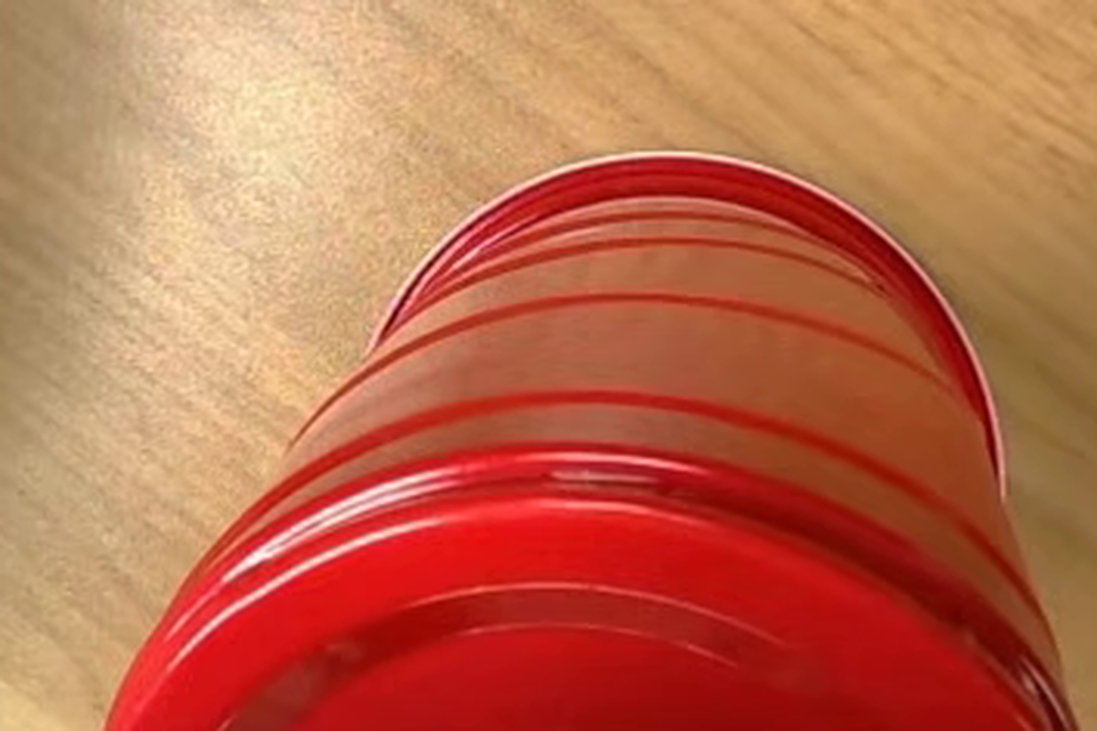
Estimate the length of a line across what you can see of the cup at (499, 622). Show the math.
True span ≈ 5.4 cm
Edge pixels: (162, 622), (1045, 622)
Span in pixels = 1045 − 162 = 883 px
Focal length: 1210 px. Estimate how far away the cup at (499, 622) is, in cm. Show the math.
Distance = focal length × true span / span in pixels = 1210 × 5.4 / 883 = 7.4 cm
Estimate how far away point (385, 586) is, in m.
0.07
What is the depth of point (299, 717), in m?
0.07
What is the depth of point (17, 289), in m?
0.18
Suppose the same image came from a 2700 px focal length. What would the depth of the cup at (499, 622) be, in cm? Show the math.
Distance = focal length × true span / span in pixels = 2700 × 5.4 / 883 = 16.5 cm
